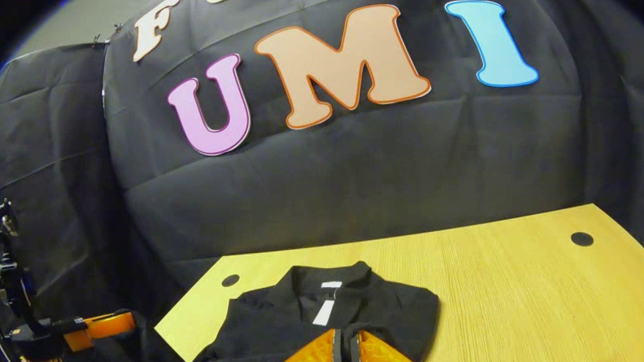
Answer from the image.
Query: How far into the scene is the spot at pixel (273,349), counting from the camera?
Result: roughly 34.9 centimeters
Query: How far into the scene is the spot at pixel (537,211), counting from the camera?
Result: roughly 51.8 centimeters
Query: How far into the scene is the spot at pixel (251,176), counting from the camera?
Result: roughly 73.8 centimeters
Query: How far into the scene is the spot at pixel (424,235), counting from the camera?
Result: roughly 59.4 centimeters
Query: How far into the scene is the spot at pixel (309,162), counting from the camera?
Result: roughly 67.9 centimeters
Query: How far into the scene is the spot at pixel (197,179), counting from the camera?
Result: roughly 79.4 centimeters
